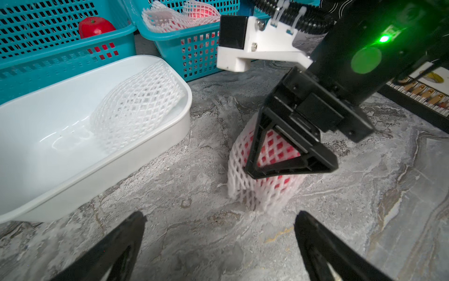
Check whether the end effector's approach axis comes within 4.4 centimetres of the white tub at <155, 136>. No
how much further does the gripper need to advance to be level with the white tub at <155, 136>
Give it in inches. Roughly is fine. 4 inches
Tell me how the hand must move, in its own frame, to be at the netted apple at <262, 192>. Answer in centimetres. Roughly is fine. 4 centimetres to the right, 4 centimetres down and 6 centimetres forward
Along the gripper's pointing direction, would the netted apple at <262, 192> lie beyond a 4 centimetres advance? Yes
